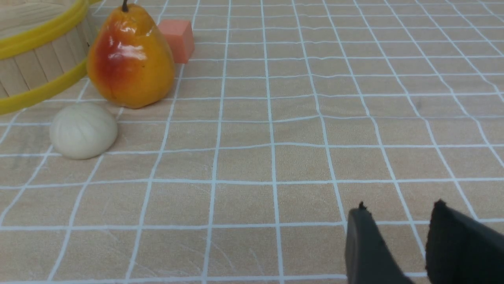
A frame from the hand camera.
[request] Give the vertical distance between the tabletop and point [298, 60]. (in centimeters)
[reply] It's 0.0 centimetres up.
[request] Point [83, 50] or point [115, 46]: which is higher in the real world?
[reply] It's point [115, 46].
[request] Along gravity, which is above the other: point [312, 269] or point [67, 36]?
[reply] Point [67, 36] is higher.
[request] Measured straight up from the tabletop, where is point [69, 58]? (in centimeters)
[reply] It's 2.7 centimetres up.
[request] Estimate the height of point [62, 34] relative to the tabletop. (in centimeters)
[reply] Its height is 5.2 centimetres.
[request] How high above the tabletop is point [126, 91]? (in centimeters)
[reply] Its height is 2.8 centimetres.
